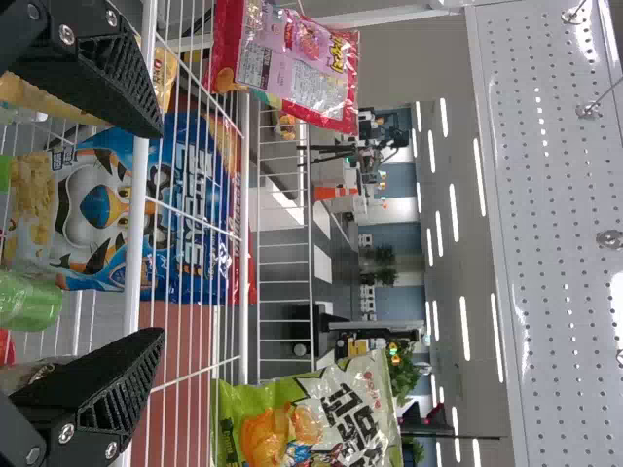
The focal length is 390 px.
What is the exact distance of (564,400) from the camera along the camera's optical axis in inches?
17.55

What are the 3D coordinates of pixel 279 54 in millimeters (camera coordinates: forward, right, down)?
(511, -48, -236)

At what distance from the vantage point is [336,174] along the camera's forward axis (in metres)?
6.344

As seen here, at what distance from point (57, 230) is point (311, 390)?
0.375 metres

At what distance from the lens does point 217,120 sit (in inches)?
21.41

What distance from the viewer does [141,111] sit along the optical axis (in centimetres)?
14.1

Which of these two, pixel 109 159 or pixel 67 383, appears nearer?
pixel 67 383

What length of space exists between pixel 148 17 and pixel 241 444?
450 mm

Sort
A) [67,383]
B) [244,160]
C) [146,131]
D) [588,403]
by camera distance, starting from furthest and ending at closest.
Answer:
[244,160] → [588,403] → [146,131] → [67,383]

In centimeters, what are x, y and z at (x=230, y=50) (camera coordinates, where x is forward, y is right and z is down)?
(48.4, -10.9, -23.1)

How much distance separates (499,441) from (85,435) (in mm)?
6078

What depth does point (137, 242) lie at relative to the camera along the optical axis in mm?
313

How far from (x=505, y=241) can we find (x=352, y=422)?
0.294 m

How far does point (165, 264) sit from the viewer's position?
0.495m

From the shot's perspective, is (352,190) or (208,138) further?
(352,190)

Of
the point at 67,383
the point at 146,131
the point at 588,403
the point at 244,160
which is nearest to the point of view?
the point at 67,383

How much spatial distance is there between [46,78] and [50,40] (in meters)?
0.024

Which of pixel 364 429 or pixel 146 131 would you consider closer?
pixel 146 131

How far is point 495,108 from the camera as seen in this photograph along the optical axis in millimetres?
518

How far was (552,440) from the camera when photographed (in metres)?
0.441

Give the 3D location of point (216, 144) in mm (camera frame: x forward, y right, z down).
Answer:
(545, -141, -124)

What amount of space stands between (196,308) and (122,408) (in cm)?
40.0

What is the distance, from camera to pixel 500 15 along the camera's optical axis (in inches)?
20.85
